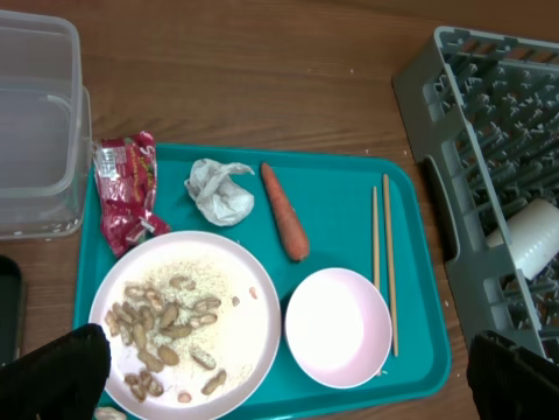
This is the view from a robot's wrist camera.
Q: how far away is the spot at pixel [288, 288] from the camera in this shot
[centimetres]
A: 43.9 centimetres or so.
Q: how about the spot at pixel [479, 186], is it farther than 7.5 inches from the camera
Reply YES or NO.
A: YES.
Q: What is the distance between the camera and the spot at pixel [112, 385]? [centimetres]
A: Close to 35.1 centimetres.
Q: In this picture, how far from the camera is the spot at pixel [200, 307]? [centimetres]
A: It's 39.2 centimetres away.
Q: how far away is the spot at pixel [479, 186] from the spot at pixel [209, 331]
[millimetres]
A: Straight line: 367 millimetres.
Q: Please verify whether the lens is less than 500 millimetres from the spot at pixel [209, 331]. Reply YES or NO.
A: YES.
